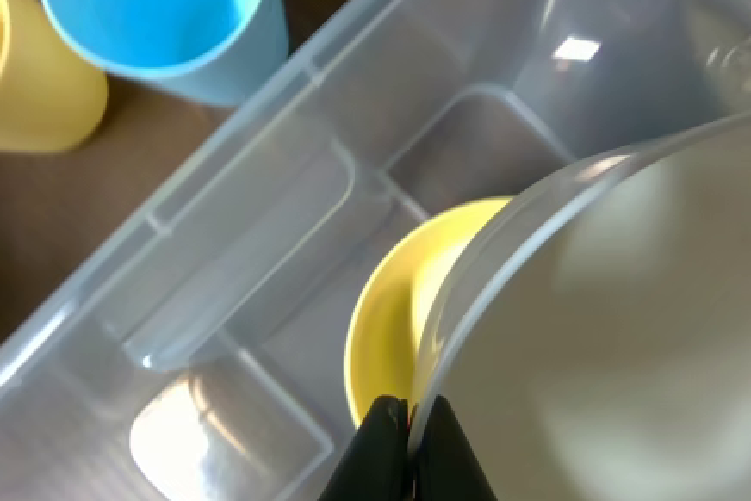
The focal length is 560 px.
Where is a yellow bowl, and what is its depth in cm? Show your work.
Location: (407, 276)
Endpoints: (351, 412), (455, 206)
Apparent size = sqrt((455 - 351)^2 + (412 - 206)^2) = 231 px
Physical size: about 8.5 cm
Depth = focal length * physical size / apparent size = 560 * 8.5 / 231 = 20.6 cm
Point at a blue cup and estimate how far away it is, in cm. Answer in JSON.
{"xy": [162, 4], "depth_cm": 22.9}
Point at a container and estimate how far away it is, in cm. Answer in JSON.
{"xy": [431, 104], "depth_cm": 26.1}
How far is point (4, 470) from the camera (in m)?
0.259
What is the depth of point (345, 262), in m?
0.261
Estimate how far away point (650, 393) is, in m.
0.141
